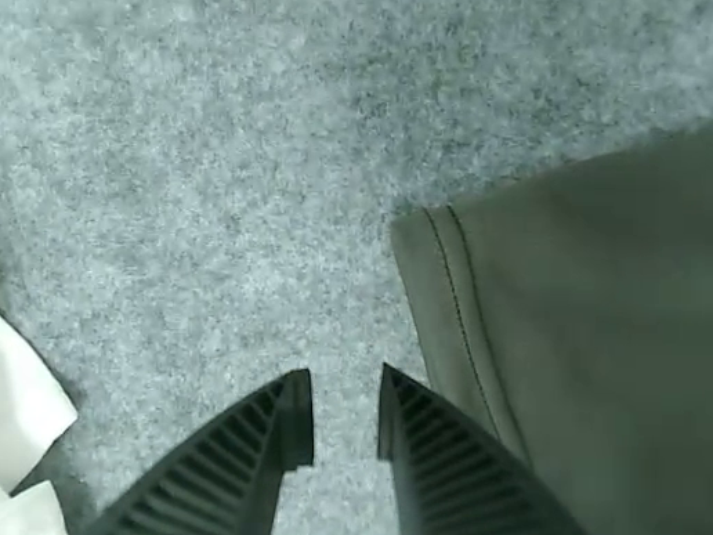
the spot at column 462, row 104 distance from viewpoint (m) = 0.189
the spot at column 246, row 87 camera range (m) = 0.191
depth of the spot at column 32, row 58 (m) = 0.191
the spot at column 521, row 382 z-depth (m) = 0.202
